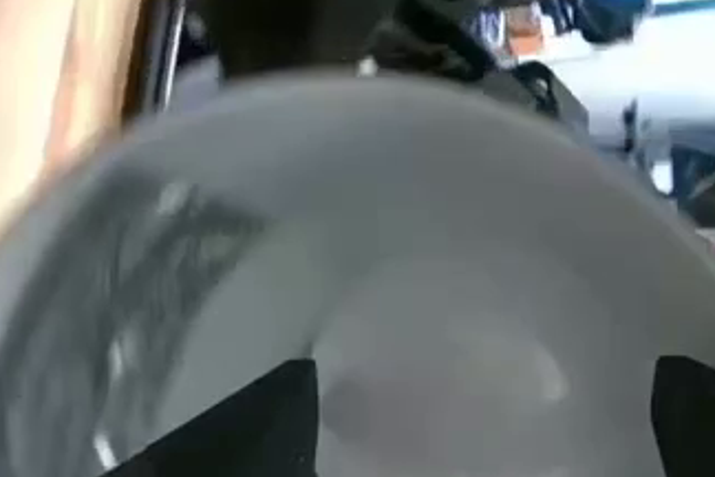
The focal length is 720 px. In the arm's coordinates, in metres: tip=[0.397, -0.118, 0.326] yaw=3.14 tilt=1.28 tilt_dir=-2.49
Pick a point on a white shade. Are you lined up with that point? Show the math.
White shade: pixel (104, 308)
Spot straight below the gripper: (189, 395)
Error right in the picture ≈ -0.018 m
Error up in the picture ≈ 0.013 m
Picture right, in the arm's axes = (cos(yaw), sin(yaw)) = (cos(3.14), sin(3.14)) = (-1.000, 0.002)
Picture up, in the arm's axes = (-sin(yaw), cos(yaw)) = (-0.002, -1.000)
Move = error right × picture right + error up × picture up = -0.018 × (-1.000, 0.002) + 0.013 × (-0.002, -1.000) = (0.018, -0.013) m
New position = tip + move = (0.397, -0.118) + (0.018, -0.013) = (0.415, -0.131) m
Distance to move = √(0.018² + (-0.013)²) = 0.022 m
Lined up (within 0.02 m)? 0.022 ≥ 0.02, so no
